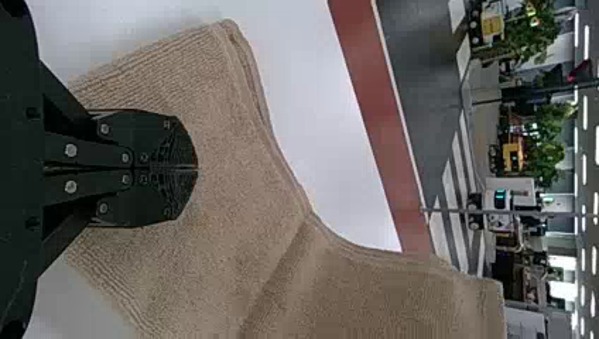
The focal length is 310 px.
<question>What's the depth of the spot at pixel (341, 112) in this frame? I need it in metres.</question>
<answer>0.40 m</answer>
<question>What's the depth of the spot at pixel (490, 198) in this frame? I need it in metres.</question>
<answer>5.51 m</answer>
<question>What's the depth of the spot at pixel (423, 98) in this frame? I need it in metres.</question>
<answer>3.78 m</answer>
<question>What's the depth of the spot at pixel (461, 188) in this frame? I need it in metres.</question>
<answer>5.30 m</answer>
<question>What's the depth of the spot at pixel (368, 61) in this frame? I need it in metres.</question>
<answer>2.47 m</answer>
<question>What's the depth of the spot at pixel (297, 153) in this frame? I need it in metres.</question>
<answer>0.32 m</answer>
<question>In this photo, does the spot at pixel (410, 218) lie less than 1.2 m from the point the shot was taken from? Answer yes or no.</question>
<answer>No</answer>
<question>What's the distance between the spot at pixel (297, 153) and the spot at pixel (461, 188)? I need it in metres.</question>
<answer>5.73 m</answer>
